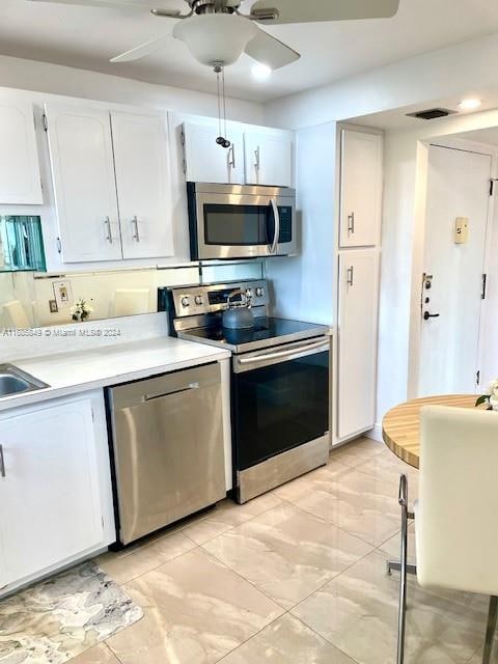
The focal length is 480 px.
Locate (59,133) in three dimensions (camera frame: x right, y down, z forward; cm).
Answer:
(-86, -90, 216)

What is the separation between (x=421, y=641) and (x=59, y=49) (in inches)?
115

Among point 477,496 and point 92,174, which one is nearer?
point 477,496

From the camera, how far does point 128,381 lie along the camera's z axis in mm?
2172

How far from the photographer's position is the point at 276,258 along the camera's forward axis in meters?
3.34

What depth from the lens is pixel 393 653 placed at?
171 cm

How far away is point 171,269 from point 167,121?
84 cm

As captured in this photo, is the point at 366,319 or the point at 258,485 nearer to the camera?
the point at 258,485

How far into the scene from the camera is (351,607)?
1.94 m

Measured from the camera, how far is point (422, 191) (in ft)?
10.1

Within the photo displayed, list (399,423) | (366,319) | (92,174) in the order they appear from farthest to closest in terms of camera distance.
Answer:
(366,319) → (92,174) → (399,423)

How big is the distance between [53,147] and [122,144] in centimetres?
35

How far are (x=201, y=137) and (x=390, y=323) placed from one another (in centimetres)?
172

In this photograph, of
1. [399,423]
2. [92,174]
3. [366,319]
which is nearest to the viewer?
[399,423]

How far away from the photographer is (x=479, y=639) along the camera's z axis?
176 cm

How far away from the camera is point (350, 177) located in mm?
2992

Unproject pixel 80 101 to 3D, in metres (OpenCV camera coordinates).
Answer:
(-0.78, -1.07, 2.21)

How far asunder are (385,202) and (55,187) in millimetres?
2082

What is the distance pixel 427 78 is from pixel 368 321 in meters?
1.49

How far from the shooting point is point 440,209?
10.7 feet

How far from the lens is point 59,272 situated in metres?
2.36

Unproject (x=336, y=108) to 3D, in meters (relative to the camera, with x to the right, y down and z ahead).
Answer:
(0.52, -1.32, 2.82)

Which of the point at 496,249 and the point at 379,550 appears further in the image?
the point at 496,249
